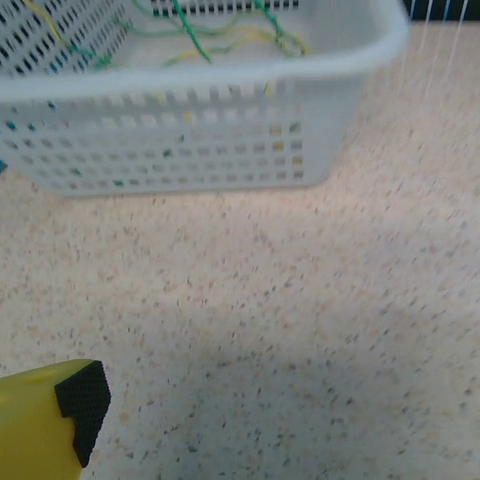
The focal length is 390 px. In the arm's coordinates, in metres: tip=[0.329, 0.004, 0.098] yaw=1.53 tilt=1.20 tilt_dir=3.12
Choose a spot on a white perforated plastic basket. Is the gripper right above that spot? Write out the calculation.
White perforated plastic basket: at (256, 119)
Where the gripper would land: (302, 465)
Error right in the picture ≈ -0.021 m
Error up in the picture ≈ 0.137 m
Picture right, in the arm's axes = (cos(yaw), sin(yaw)) = (cos(1.53), sin(1.53)) = (0.041, 0.999)
Picture up, in the arm's axes = (-sin(yaw), cos(yaw)) = (-0.999, 0.041)
Move = error right × picture right + error up × picture up = -0.021 × (0.041, 0.999) + 0.137 × (-0.999, 0.041) = (-0.138, -0.015) m
New position = tip + move = (0.329, 0.004) + (-0.138, -0.015) = (0.191, -0.011) m
Distance to move = √((-0.138)² + (-0.015)²) = 0.139 m
Lined up (within 0.02 m)? 0.139 ≥ 0.02, so no
